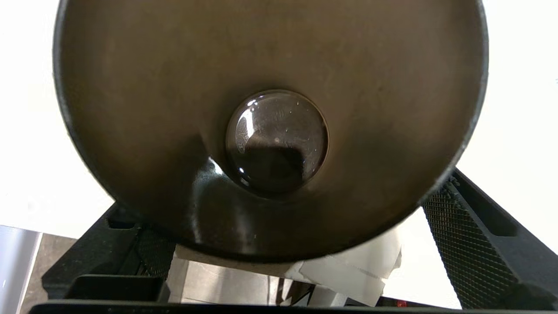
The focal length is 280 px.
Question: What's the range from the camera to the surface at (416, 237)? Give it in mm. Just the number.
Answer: 155

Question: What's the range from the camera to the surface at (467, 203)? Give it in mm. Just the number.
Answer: 87

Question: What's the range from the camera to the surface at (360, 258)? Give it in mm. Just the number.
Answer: 146

